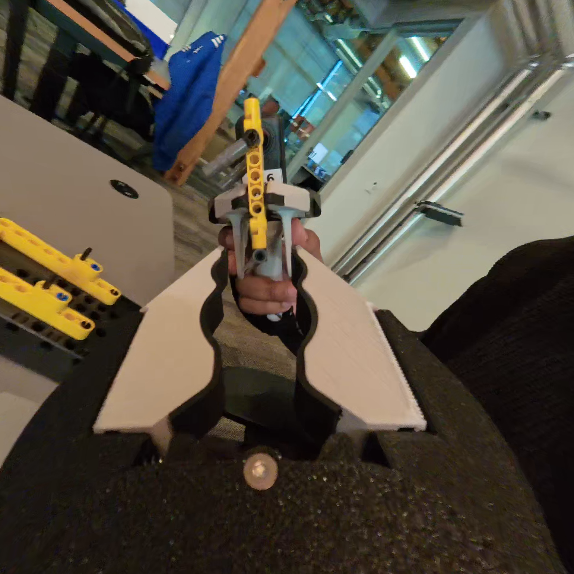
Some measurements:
### Tell me whether pixel 326,404 is closer to the camera than pixel 218,268. True or false?
True.

### Tell me whether pixel 449,531 is closer to the camera than pixel 389,193. True or false?
True.

### Estimate the camera's range to pixel 427,70. A rough figure will do. Reply in plain English.
The depth is 2.6 m.

